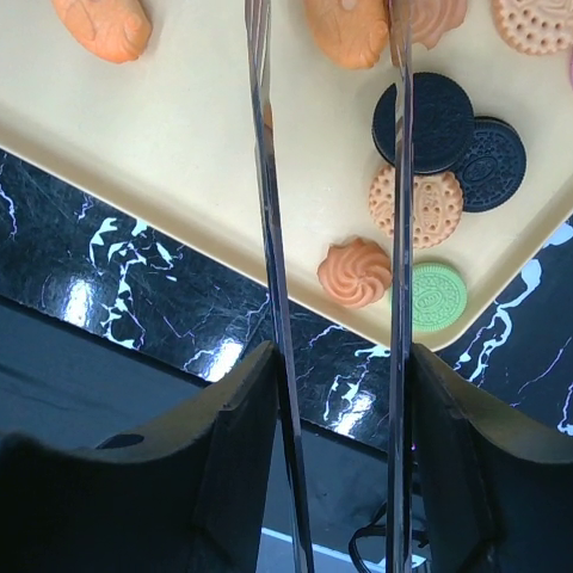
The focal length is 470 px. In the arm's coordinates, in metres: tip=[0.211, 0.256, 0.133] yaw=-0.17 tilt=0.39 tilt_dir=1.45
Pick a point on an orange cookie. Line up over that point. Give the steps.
Orange cookie: at (537, 26)
Spot straight below the gripper: (349, 224)
Gap right in the picture ≈ 0.081 m
Gap up in the picture ≈ 0.094 m
Picture right, in the arm's axes = (cos(yaw), sin(yaw)) = (cos(-0.17), sin(-0.17)) = (0.986, -0.169)
Picture up, in the arm's axes = (-sin(yaw), cos(yaw)) = (0.169, 0.986)
Move = gap right * picture right + gap up * picture up = 0.081 * (0.986, -0.169) + 0.094 * (0.169, 0.986) = (0.096, 0.079) m
New position = tip + move = (0.211, 0.256) + (0.096, 0.079) = (0.307, 0.335) m
Distance to move = sqrt(0.096^2 + 0.079^2) = 0.124 m
Lined up to begin with (within 0.02 m)? 0.124 >= 0.02, so no
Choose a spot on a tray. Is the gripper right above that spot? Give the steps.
Tray: at (149, 134)
Spot straight below the gripper: (349, 224)
Gap right in the picture ≈ -0.100 m
Gap up in the picture ≈ 0.050 m
Picture right, in the arm's axes = (cos(yaw), sin(yaw)) = (cos(-0.17), sin(-0.17)) = (0.986, -0.169)
Picture up, in the arm's axes = (-sin(yaw), cos(yaw)) = (0.169, 0.986)
Move = gap right * picture right + gap up * picture up = -0.100 * (0.986, -0.169) + 0.050 * (0.169, 0.986) = (-0.090, 0.066) m
New position = tip + move = (0.211, 0.256) + (-0.090, 0.066) = (0.121, 0.322) m
Distance to move = sqrt((-0.090)^2 + 0.066^2) = 0.112 m
Lined up (within 0.02 m)? 0.112 >= 0.02, so no
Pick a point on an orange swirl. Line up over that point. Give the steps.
Orange swirl: at (355, 273)
Spot straight below the gripper: (349, 224)
Gap right in the picture ≈ 0.003 m
Gap up in the picture ≈ -0.025 m
Picture right, in the arm's axes = (cos(yaw), sin(yaw)) = (cos(-0.17), sin(-0.17)) = (0.986, -0.169)
Picture up, in the arm's axes = (-sin(yaw), cos(yaw)) = (0.169, 0.986)
Move = gap right * picture right + gap up * picture up = 0.003 * (0.986, -0.169) + (-0.025) * (0.169, 0.986) = (-0.001, -0.025) m
New position = tip + move = (0.211, 0.256) + (-0.001, -0.025) = (0.210, 0.231) m
Distance to move = sqrt((-0.001)^2 + (-0.025)^2) = 0.025 m
Lined up to begin with (within 0.02 m)? 0.025 >= 0.02, so no
